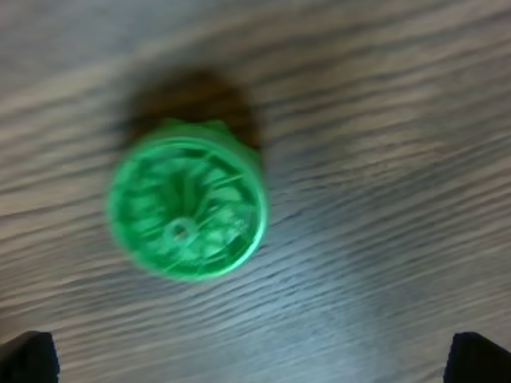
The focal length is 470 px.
Straight-line distance, gripper fingertips to the green finned wheel toy near x=187, y=193? Report lengths in metres.

0.062

